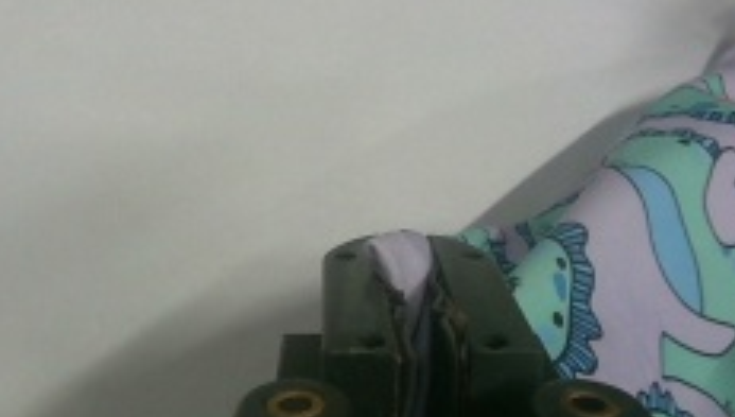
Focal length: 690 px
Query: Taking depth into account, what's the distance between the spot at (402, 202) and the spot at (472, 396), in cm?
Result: 10.0
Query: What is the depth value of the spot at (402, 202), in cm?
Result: 17.4
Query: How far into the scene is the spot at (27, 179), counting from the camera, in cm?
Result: 13.6
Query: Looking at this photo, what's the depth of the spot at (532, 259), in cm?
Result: 16.2
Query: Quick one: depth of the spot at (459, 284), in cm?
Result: 9.6
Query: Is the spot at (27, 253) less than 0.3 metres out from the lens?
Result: yes
